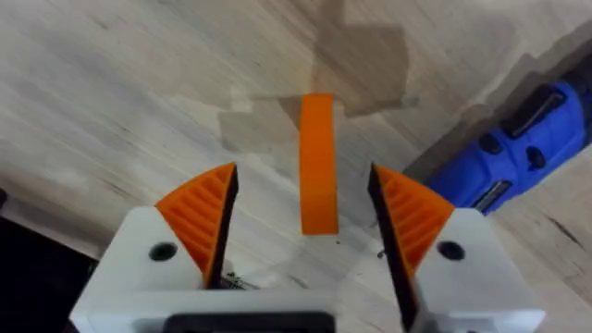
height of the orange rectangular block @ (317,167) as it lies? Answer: 8.9 cm
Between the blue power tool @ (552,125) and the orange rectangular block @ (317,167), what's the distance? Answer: 14.0 cm
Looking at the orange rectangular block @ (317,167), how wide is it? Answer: 1.8 cm
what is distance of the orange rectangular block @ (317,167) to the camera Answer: 17.9 cm
